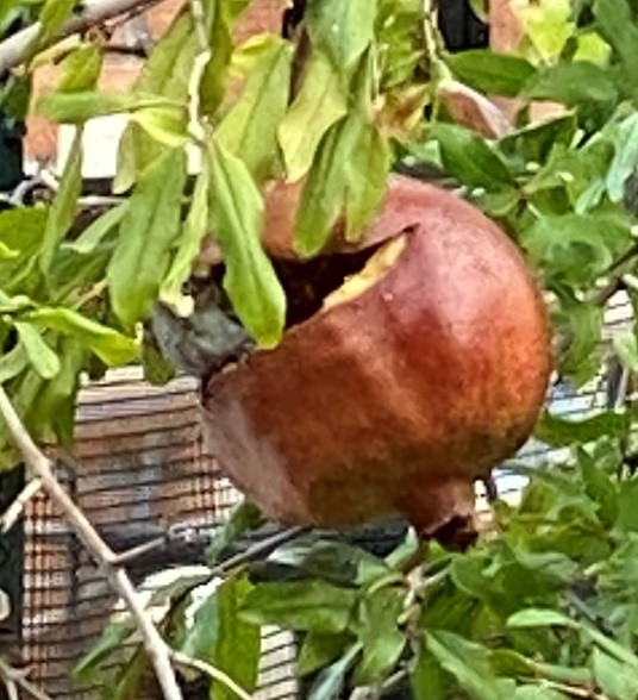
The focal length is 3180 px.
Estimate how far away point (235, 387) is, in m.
0.805
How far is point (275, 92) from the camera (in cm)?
78.4
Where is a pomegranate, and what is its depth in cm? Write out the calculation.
Pixel: (386, 369)
Edges: (268, 512), (500, 233)
Size in pixels = √((500 - 268)² + (512 - 233)²) = 363 px
Real size ≈ 9.1 cm
Depth = focal length · real size / size in pixels = 3180 · 9.1 / 363 = 79.7 cm
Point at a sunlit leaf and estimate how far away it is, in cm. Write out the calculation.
Pixel: (245, 248)
Edges: (219, 143), (269, 345)
Size in pixels = √((269 - 219)² + (345 - 143)²) = 208 px
Real size ≈ 4.9 cm
Depth = focal length · real size / size in pixels = 3180 · 4.9 / 208 = 74.9 cm
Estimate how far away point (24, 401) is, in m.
0.876
